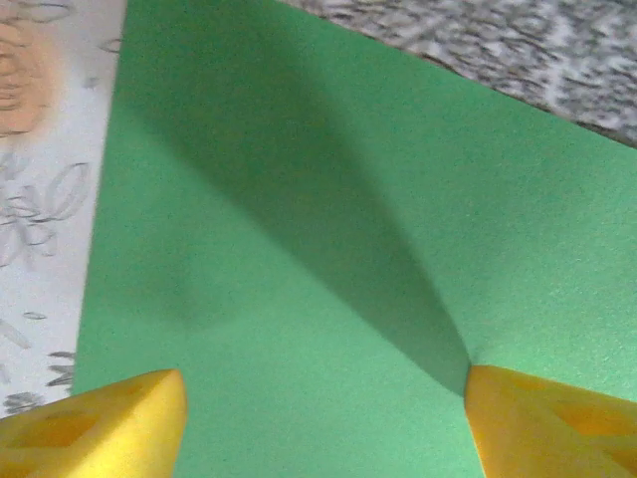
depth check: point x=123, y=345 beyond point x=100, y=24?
yes
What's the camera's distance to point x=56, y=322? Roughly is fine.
approximately 117mm
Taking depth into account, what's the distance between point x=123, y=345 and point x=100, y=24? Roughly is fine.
approximately 84mm
